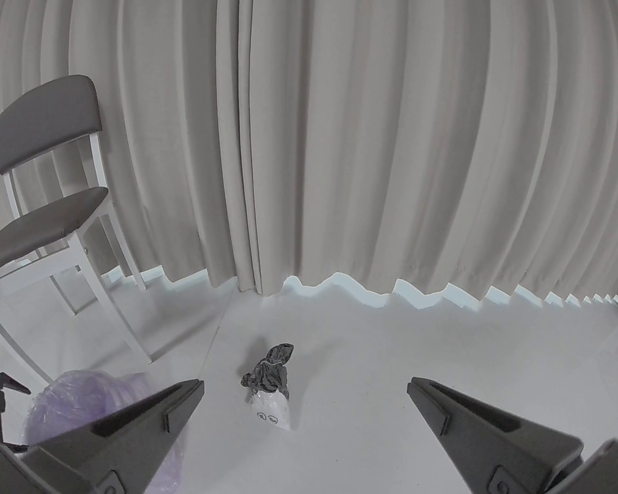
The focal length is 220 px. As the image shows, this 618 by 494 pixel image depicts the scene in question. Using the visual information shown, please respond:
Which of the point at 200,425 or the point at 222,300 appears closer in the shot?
the point at 200,425

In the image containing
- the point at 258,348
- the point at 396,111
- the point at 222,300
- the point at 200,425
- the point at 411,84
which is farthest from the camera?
the point at 222,300

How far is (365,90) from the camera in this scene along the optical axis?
494mm

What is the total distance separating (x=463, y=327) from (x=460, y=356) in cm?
13.6

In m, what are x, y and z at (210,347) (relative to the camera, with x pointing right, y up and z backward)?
(-0.286, -0.286, -0.565)

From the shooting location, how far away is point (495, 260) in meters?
0.644

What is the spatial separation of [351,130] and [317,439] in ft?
2.428

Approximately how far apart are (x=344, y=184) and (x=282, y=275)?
35.1 cm

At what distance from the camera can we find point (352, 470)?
12.18 inches

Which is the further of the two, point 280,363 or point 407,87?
point 407,87

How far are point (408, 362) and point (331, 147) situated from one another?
621 millimetres

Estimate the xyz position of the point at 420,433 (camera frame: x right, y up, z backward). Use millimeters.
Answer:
(264, -419, -369)

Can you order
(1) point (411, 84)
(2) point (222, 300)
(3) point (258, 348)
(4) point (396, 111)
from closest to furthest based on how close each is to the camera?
(1) point (411, 84) → (4) point (396, 111) → (3) point (258, 348) → (2) point (222, 300)

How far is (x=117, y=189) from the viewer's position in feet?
2.094

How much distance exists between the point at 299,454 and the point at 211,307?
53.3 cm

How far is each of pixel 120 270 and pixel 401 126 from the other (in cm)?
120.4

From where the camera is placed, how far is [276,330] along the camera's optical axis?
25.16 inches

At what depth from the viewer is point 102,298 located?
363 mm

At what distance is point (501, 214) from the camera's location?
59.2 cm

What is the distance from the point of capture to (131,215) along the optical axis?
27.89 inches

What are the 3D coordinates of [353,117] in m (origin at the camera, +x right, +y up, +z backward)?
(0.114, 0.334, -0.529)

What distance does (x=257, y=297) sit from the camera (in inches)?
29.94

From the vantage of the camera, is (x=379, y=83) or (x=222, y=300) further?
(x=222, y=300)
